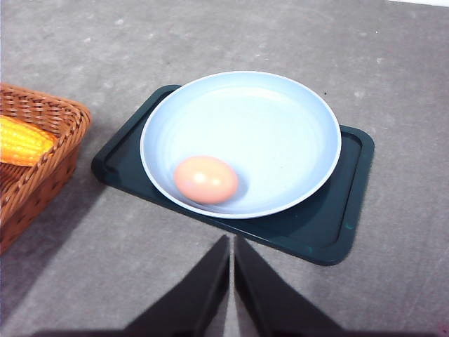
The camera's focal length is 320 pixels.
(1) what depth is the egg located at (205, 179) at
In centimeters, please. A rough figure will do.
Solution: Around 27 cm
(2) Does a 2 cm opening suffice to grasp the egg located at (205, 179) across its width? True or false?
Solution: False
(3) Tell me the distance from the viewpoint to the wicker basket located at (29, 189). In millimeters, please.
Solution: Around 248 mm
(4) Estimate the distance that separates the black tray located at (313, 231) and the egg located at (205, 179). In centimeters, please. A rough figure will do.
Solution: Around 10 cm
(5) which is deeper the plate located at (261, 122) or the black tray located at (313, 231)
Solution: The plate
